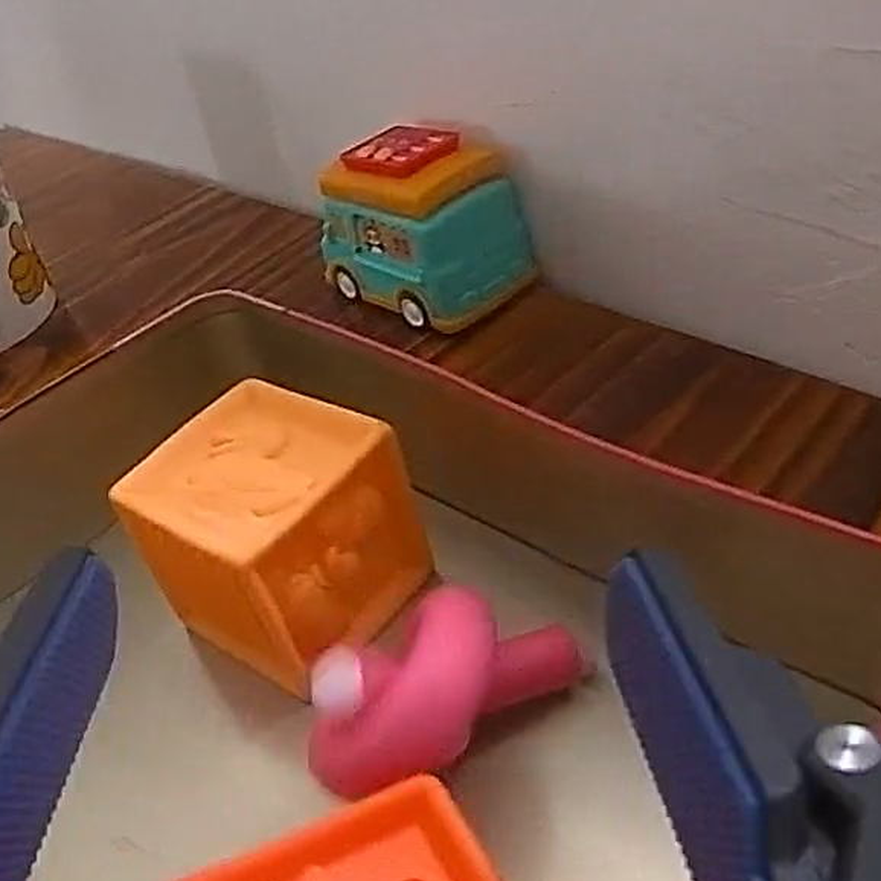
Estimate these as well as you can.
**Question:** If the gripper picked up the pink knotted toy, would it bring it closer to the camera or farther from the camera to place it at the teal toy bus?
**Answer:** Farther

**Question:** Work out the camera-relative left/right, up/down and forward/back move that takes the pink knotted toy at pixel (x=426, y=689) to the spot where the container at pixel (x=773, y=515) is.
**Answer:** Right by 6.3cm, up by 3.6cm and back by 1.5cm

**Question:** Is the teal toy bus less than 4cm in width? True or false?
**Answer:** False

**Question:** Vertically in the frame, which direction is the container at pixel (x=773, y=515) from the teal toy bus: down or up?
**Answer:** Down

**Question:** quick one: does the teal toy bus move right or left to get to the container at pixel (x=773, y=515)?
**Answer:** Right

